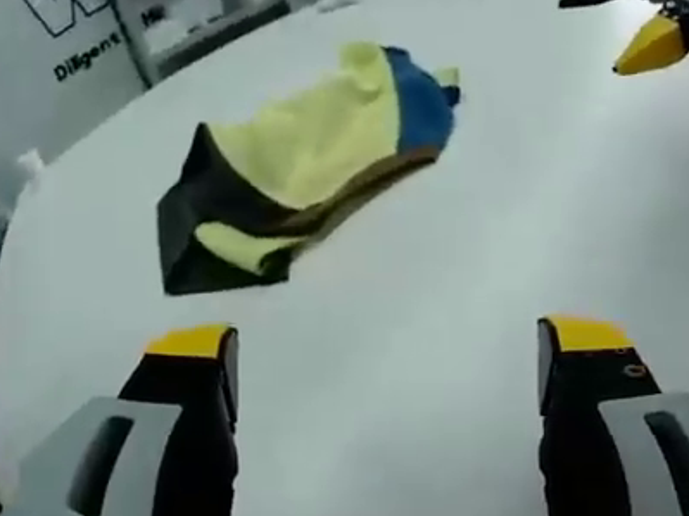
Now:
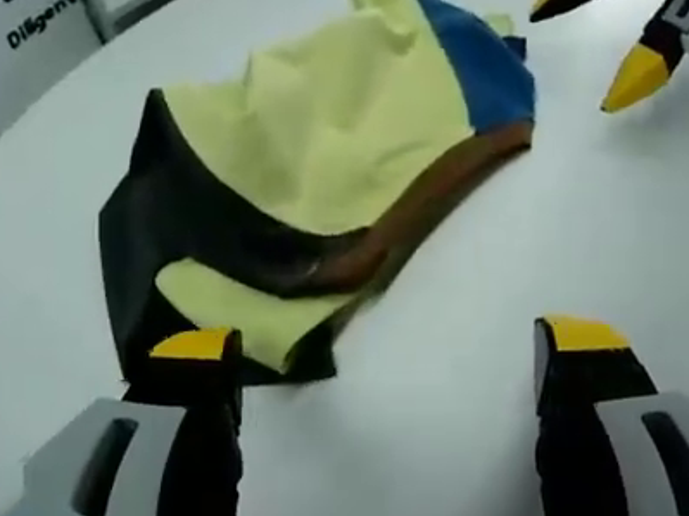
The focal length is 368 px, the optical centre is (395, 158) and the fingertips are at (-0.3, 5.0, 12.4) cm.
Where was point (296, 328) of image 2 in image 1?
[268, 248]
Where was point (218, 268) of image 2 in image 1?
[232, 224]
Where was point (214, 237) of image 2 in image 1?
[234, 207]
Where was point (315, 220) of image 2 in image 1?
[293, 199]
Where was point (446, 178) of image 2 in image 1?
[371, 177]
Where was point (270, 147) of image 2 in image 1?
[270, 165]
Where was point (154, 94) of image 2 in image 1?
[201, 126]
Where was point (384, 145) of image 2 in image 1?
[339, 162]
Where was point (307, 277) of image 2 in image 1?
[281, 226]
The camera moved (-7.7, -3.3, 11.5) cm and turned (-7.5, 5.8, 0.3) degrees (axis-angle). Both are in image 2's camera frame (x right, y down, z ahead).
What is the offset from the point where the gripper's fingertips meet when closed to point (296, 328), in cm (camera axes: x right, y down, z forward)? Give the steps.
Match in image 1: (268, 248)
Lens distortion: significant, but it mostly cancels in the depth
With the camera's turn undone = (268, 248) rotated by (7.5, -5.8, -0.3) degrees = (229, 202)
Parallax in y = 202 - 328 = -126 px
Pixels from centre = 202 - 158 = 44 px
Depth = (focal length * move down - pixels from centre * move ahead) / parallax = (368 * (-3.3) - 44 * 11.5) / (-126) = (-1214.4 - 506) / (-126) = -1720.4 / (-126) = 13.7 cm
Right of the camera ≈ -4.1 cm
Down from the camera ≈ 7.1 cm
From the fingertips = (right, down, depth) - fingertips = (-4.1, 7.1, 13.7) - (-0.3, 5.0, 12.4) = (-3.8, 2.1, 1.3) cm
Between the fingers? no
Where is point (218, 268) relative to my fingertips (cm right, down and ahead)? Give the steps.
Match in image 1: (232, 224)
Lens distortion: significant, but it mostly cancels in the depth
With the camera's turn undone = (232, 224) rotated by (7.5, -5.8, -0.3) degrees = (188, 178)
Parallax in y = 178 - 268 = -90 px
Pixels from centre = 178 - 158 = 20 px
Depth = (focal length * move down - pixels from centre * move ahead) / parallax = (368 * (-3.3) - 20 * 11.5) / (-90) = (-1214.4 - 230) / (-90) = -1444.4 / (-90) = 16.0 cm
Right of the camera ≈ -8.7 cm
Down from the camera ≈ 5.4 cm
From the fingertips = (right, down, depth) - fingertips = (-8.7, 5.4, 16.0) - (-0.3, 5.0, 12.4) = (-8.4, 0.4, 3.6) cm
Between the fingers? no
